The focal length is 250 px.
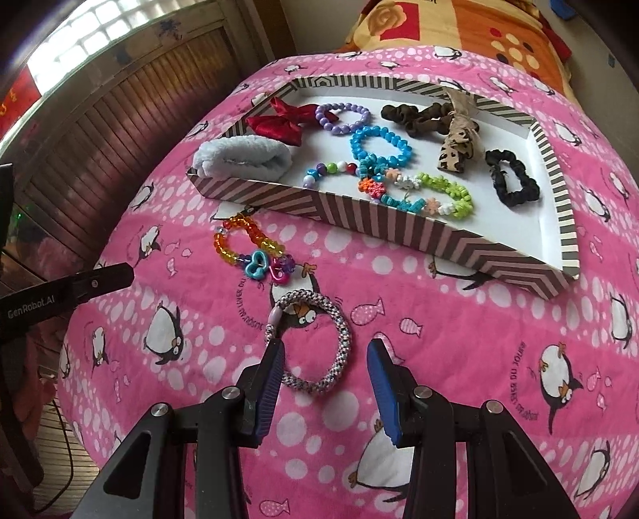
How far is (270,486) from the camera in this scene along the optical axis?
0.11 metres

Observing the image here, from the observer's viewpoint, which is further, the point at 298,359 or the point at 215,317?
the point at 215,317

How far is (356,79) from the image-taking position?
0.24 metres

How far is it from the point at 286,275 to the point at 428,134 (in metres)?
0.20

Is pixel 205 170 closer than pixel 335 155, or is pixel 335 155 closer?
pixel 205 170

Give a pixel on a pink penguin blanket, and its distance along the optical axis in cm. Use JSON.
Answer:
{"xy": [200, 359], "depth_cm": 15.3}

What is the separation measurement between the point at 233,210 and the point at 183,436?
190mm

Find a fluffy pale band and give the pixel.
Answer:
[244, 160]

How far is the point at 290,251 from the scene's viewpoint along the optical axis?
0.572 feet

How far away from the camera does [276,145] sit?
0.19m

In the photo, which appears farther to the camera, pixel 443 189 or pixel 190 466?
pixel 443 189

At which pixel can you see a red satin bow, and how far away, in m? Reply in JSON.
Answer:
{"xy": [280, 120], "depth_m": 0.208}

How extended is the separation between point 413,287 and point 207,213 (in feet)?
0.64

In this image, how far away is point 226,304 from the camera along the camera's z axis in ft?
0.55

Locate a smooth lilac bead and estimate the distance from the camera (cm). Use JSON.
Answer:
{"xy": [276, 317], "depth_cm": 14.9}

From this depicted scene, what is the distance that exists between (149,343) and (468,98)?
0.40 meters

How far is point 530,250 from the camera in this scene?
135mm

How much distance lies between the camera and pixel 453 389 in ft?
0.38

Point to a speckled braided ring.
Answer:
(320,343)

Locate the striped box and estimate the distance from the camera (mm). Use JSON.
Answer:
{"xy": [383, 228], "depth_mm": 149}

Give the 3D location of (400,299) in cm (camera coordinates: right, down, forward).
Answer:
(4.8, 1.0, 14.4)

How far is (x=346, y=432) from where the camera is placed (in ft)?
0.39

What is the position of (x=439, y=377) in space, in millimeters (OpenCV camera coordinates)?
(66, 53, 120)
